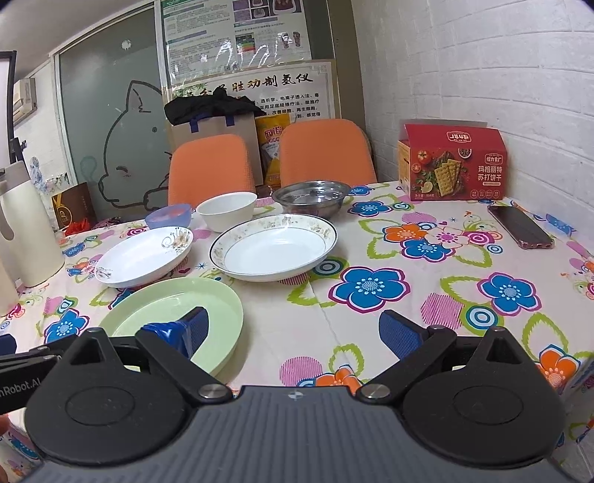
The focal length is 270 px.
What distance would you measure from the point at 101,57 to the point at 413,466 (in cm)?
202.6

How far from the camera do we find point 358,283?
1.030 ft

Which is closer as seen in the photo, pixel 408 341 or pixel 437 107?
pixel 408 341

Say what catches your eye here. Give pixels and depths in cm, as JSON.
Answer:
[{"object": "phone", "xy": [520, 227], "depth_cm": 35.5}, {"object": "red cracker box", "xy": [453, 164], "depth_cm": 47.3}]

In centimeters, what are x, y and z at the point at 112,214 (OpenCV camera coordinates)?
(-125.8, -19.1, 157.8)

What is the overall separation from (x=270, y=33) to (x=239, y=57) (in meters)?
0.211

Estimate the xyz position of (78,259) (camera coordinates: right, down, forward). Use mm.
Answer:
(-481, 36, 470)

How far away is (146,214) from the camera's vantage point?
1.609m

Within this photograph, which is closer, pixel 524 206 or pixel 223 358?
pixel 223 358

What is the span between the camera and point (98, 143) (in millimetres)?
1363

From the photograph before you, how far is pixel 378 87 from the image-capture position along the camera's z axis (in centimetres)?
111.0

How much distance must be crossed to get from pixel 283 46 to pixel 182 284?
1.402 metres

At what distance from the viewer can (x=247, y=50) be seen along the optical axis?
1.202m

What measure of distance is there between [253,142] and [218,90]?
0.377m

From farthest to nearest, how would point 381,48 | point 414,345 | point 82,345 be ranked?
point 381,48, point 414,345, point 82,345

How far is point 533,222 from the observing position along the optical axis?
35.8cm

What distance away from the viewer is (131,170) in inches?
57.98

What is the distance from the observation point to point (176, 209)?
54.5 centimetres
